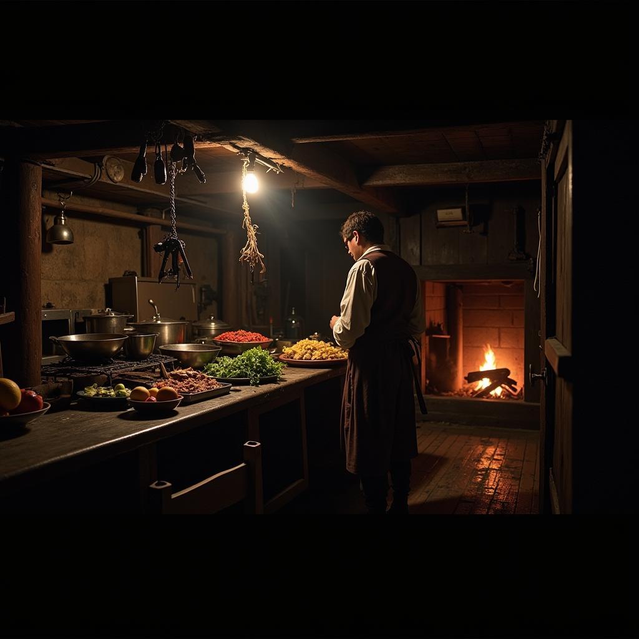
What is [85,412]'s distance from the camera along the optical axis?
11.1 ft

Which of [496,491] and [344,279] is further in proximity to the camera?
[344,279]

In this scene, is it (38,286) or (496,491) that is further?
(496,491)

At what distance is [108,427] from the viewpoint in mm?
2980

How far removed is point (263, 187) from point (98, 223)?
6.97 feet

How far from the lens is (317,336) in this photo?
237 inches

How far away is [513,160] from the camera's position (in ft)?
20.4

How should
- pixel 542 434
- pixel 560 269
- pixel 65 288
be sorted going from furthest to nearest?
pixel 65 288
pixel 542 434
pixel 560 269

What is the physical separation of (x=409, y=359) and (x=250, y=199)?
5281mm

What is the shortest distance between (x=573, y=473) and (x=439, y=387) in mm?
6544

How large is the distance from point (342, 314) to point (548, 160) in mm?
1609

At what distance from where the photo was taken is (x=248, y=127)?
3.85 meters

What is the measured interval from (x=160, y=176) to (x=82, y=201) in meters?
3.56

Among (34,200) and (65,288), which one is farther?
(65,288)

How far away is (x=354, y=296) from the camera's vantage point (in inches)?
149

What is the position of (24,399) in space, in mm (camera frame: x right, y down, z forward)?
(-1511, 408, 2885)

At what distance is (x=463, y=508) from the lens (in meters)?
4.61

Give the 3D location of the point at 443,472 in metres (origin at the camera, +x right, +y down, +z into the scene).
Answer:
(1.24, 1.53, 5.65)

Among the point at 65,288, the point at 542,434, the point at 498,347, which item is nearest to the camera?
the point at 542,434

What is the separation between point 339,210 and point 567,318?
6552 mm

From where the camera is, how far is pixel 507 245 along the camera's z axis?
24.9ft

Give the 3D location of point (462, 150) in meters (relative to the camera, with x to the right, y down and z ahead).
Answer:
(1.49, -1.77, 5.88)

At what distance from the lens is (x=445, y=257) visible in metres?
7.92
